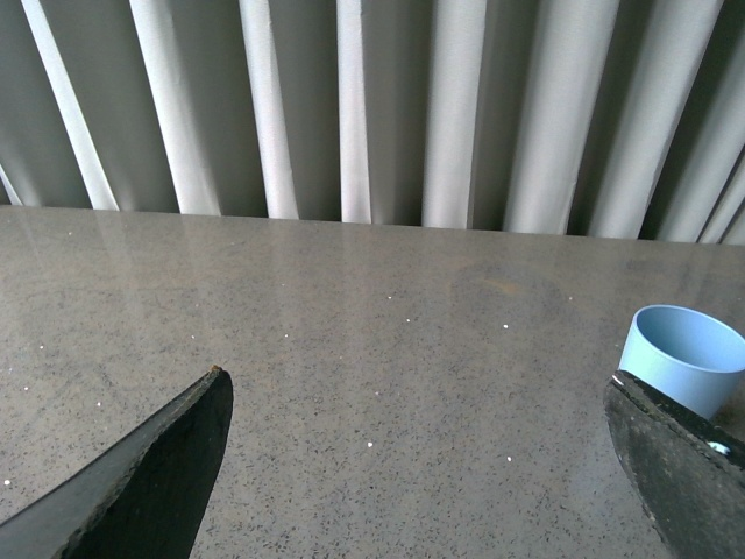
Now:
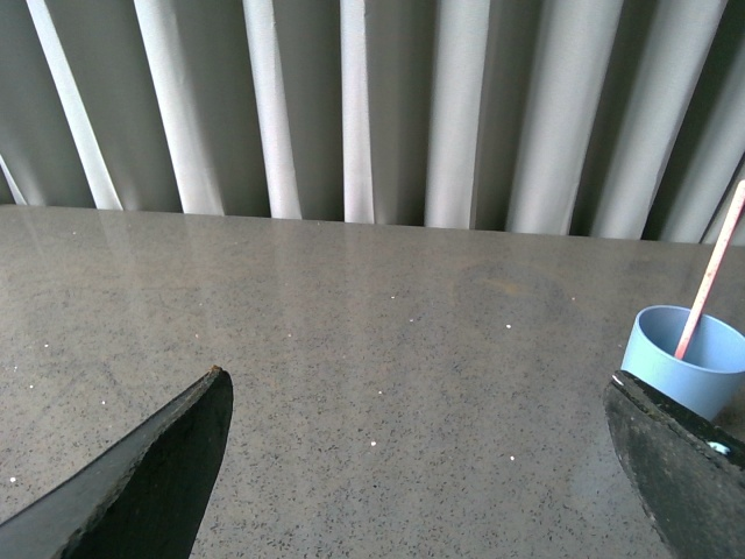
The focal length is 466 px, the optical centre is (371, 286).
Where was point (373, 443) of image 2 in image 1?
[369, 444]
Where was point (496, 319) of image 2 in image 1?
[493, 319]
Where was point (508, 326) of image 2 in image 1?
[505, 326]
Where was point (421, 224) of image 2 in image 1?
[419, 224]
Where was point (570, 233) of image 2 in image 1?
[568, 232]
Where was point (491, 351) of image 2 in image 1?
[489, 351]
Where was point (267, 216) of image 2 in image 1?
[264, 216]
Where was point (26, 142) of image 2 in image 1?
[21, 142]
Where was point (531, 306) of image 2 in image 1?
[528, 306]
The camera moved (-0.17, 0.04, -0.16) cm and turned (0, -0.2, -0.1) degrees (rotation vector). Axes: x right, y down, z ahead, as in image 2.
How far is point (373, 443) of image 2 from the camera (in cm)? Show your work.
Same point in image 1: (369, 444)
Lens distortion: small
With the camera's turn undone = (369, 444) rotated by (0, 0.2, 0.1) degrees = (370, 444)
Shift in x = 370 - 373 = -3 px, too small to triangulate
Estimated depth ≈ 38.4 cm
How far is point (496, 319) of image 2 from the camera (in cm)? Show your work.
Same point in image 1: (493, 319)
Lens distortion: small
With the camera's turn undone = (493, 319) rotated by (0, 0.2, 0.1) degrees = (495, 319)
Shift in x = 495 - 496 = -1 px, too small to triangulate
Estimated depth ≈ 53.6 cm
